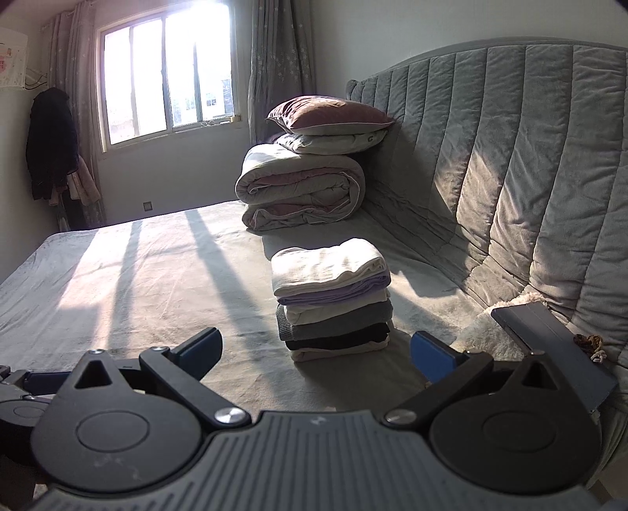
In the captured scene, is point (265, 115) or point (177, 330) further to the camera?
point (265, 115)

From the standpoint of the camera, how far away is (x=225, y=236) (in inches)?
43.80

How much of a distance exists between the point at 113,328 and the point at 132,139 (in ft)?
7.72

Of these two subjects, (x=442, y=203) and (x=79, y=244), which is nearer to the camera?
(x=442, y=203)

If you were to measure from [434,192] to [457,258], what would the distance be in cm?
23.6

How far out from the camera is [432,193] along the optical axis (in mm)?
821

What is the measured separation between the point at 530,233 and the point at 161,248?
1.21 m

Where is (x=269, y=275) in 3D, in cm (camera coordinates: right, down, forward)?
(-13.2, 3.9, 81.4)

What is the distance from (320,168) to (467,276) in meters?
0.70

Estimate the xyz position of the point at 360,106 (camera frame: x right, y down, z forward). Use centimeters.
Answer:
(17.6, -61.5, 103.7)

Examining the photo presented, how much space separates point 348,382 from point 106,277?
91.4 cm

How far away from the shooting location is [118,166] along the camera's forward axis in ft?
7.09

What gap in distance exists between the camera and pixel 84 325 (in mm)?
610

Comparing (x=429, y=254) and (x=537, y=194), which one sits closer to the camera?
(x=537, y=194)

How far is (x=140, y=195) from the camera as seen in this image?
2333mm

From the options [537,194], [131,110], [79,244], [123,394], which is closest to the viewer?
[123,394]

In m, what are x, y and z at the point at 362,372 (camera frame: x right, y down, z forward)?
(0.080, 0.194, 0.482)

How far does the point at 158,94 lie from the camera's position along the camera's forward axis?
2.11 meters

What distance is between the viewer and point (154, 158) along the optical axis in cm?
225.2

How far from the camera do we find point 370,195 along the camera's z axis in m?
1.19

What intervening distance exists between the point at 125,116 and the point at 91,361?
3.02 metres

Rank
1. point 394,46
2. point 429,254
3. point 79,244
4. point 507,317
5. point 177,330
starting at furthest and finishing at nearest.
point 79,244 > point 394,46 > point 429,254 > point 177,330 > point 507,317

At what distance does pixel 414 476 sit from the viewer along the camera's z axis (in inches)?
1.50
